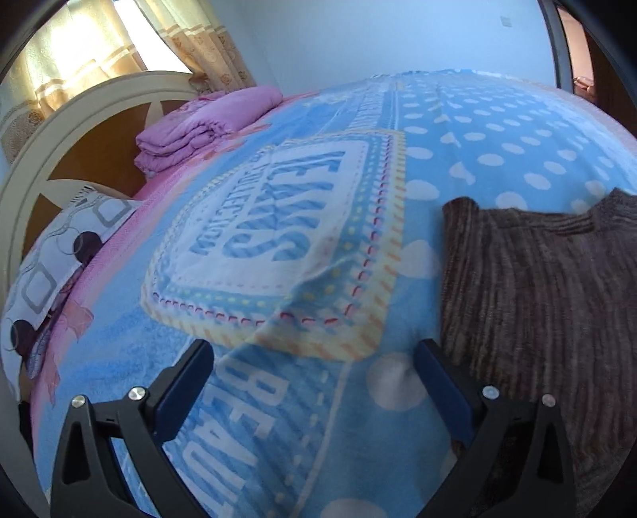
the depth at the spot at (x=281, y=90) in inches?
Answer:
67.7 in.
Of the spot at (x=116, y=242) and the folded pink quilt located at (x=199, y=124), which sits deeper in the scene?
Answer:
The folded pink quilt located at (x=199, y=124).
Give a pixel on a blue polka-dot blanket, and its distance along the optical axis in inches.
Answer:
(x=279, y=239), 7.8 in
